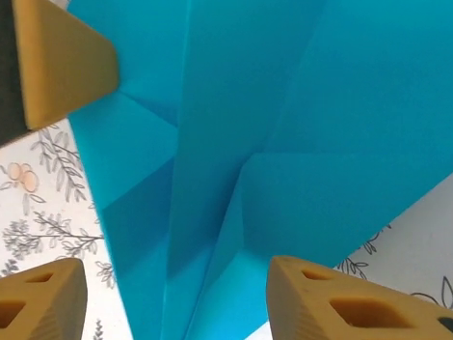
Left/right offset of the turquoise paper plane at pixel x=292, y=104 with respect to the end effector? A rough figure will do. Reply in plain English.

Best guess: 0.04 m to the right.

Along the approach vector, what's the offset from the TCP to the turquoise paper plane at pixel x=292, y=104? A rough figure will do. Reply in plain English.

Estimated 0.04 m.

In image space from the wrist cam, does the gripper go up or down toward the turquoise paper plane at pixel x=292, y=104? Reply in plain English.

Up, in its own frame.

